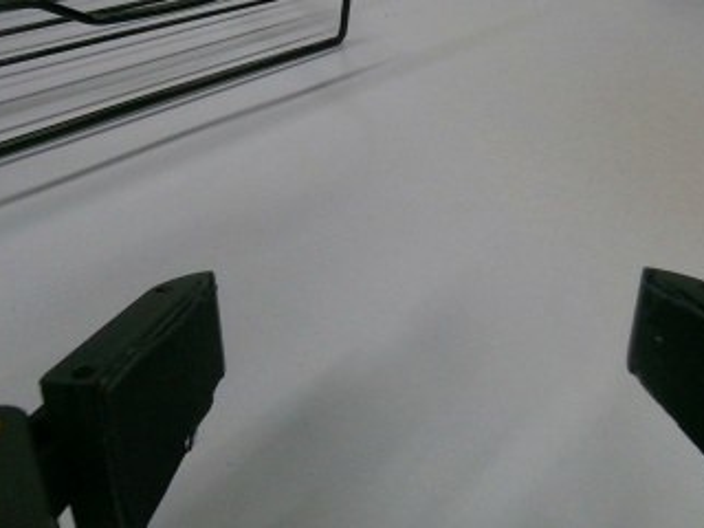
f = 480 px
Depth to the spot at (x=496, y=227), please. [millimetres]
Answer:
That's 186 mm.
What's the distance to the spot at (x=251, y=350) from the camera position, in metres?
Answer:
That's 0.148 m.
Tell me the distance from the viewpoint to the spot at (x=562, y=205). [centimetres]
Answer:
19.7 cm, roughly.
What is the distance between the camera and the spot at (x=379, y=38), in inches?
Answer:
The spot at (x=379, y=38) sits about 10.4 in away.
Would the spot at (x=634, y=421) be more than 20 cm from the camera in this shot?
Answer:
no
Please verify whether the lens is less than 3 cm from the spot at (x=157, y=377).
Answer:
no
